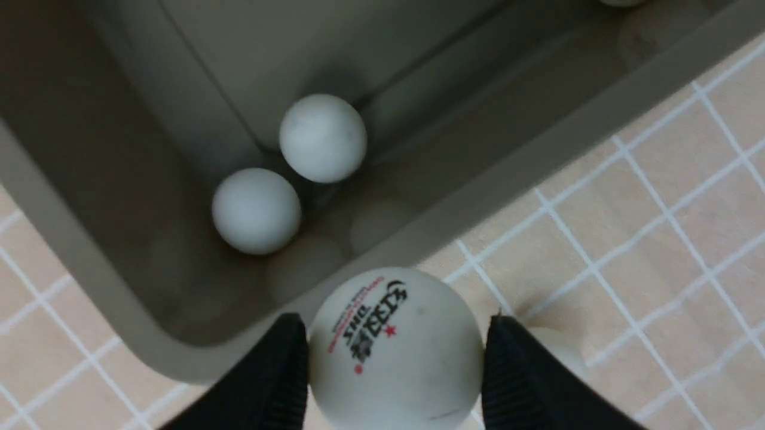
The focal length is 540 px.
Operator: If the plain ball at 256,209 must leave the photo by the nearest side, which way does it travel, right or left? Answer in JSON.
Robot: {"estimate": "left"}
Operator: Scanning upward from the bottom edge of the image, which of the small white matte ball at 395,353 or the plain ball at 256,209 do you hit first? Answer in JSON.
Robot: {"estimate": "the small white matte ball"}
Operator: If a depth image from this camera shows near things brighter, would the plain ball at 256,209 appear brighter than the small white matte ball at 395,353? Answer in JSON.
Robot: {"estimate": "no"}
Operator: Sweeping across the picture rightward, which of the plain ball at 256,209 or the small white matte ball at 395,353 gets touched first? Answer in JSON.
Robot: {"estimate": "the plain ball"}
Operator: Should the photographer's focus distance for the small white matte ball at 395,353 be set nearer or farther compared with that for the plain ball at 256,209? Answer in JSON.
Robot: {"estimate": "nearer"}
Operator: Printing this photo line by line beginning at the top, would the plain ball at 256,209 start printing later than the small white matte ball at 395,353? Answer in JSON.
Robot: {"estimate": "no"}
